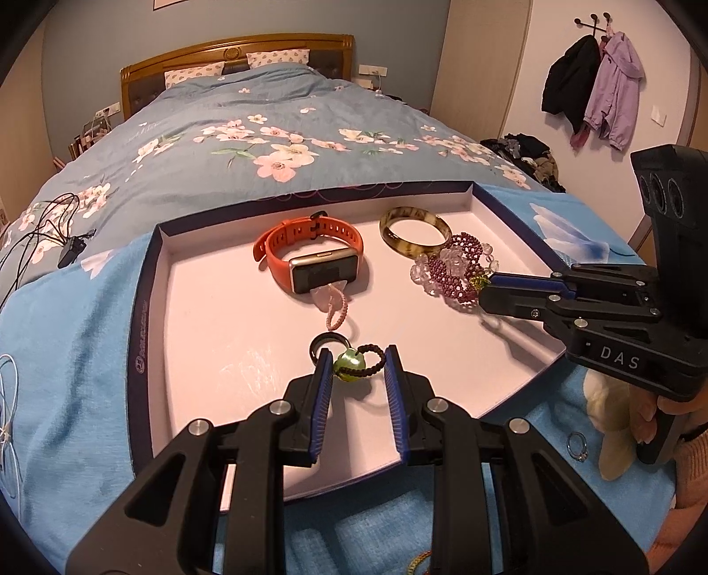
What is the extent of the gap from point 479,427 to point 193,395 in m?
0.13

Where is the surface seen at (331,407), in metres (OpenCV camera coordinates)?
(-0.013, 0.059, 0.122)

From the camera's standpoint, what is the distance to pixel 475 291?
171mm

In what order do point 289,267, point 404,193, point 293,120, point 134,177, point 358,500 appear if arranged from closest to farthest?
point 358,500
point 289,267
point 404,193
point 134,177
point 293,120

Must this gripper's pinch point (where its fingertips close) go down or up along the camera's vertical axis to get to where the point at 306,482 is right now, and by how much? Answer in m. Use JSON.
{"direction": "down", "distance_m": 0.052}

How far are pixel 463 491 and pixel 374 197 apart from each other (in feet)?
0.70

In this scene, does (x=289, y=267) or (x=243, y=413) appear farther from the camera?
(x=289, y=267)

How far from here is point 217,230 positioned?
0.18m

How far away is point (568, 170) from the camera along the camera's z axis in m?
1.16

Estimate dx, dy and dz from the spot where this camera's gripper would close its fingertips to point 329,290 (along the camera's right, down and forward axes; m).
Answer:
(-0.016, -0.032, 0.027)

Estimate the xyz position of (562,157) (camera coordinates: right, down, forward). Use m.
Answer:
(1.248, -0.779, 1.165)

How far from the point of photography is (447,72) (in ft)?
5.81

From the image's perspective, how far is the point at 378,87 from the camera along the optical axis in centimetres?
188.3

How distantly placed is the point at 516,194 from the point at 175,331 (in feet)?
1.34

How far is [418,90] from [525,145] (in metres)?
1.29

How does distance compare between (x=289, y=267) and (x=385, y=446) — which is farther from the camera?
(x=289, y=267)

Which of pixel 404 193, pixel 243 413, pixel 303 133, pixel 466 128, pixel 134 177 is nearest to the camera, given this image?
pixel 243 413

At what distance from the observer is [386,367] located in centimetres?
11.4

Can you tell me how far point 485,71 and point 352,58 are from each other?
41.21 inches

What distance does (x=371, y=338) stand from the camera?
152mm

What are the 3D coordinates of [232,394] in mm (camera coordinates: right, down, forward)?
(-62, 55, 119)

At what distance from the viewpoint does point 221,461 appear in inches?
2.46

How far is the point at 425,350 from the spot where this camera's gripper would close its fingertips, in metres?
0.04

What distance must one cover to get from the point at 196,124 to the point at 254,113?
0.688ft

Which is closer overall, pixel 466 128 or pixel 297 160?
pixel 297 160

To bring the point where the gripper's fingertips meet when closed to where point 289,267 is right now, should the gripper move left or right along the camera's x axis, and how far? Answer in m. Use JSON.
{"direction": "left", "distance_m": 0.038}

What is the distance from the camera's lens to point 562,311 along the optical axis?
0.346ft
